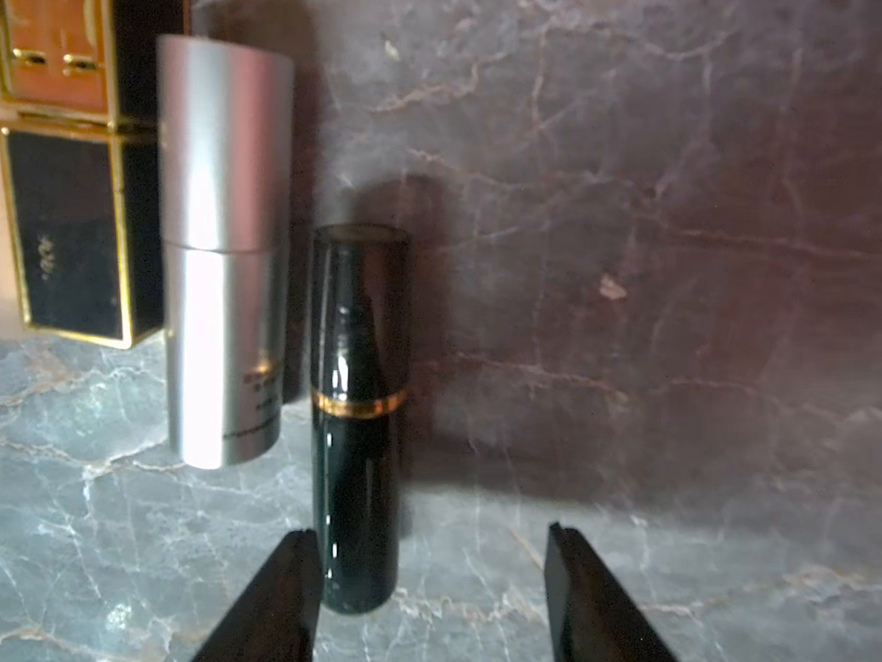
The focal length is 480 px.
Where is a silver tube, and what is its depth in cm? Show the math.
Pixel: (224, 85)
Edges: (226, 44), (226, 465)
Size in the image = 465 − 44 = 421 px
True size ≈ 7.6 cm
Depth = focal length × true size ÷ size in the image = 480 × 7.6 ÷ 421 = 8.7 cm
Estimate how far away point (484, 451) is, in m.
0.115
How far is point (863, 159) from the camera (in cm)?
9.0
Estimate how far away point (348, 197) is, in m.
0.103
